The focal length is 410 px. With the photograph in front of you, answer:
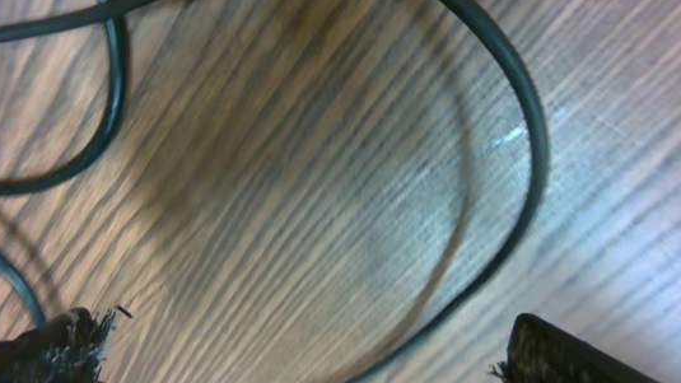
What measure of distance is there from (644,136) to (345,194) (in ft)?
0.299

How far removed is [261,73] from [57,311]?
125 millimetres

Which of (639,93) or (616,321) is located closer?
(639,93)

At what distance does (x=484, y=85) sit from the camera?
11.9cm

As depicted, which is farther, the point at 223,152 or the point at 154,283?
the point at 154,283

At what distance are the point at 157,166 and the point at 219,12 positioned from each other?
51 millimetres

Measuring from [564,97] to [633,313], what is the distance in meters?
0.097

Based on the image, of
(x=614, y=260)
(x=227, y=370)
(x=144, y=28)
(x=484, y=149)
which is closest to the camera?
(x=144, y=28)

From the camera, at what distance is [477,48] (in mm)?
115

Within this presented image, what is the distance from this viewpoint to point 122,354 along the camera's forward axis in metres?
0.166

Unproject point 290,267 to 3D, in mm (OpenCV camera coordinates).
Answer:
(-18, 27, 148)

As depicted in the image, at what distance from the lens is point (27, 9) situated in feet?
0.336

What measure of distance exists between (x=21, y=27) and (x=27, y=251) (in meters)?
0.080

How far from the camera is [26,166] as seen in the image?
0.124 metres

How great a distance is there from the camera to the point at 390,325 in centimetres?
16.3

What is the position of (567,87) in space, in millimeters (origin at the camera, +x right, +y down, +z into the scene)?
(64, -30, 121)

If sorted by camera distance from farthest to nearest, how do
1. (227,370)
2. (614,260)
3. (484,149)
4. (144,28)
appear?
(227,370), (614,260), (484,149), (144,28)

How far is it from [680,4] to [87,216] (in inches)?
7.25

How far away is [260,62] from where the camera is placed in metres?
0.113

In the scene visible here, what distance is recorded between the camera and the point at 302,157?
127 millimetres

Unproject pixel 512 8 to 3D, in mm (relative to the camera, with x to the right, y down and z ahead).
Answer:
(45, -48, 110)

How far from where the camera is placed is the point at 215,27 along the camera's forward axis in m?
0.108

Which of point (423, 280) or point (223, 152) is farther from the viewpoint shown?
point (423, 280)
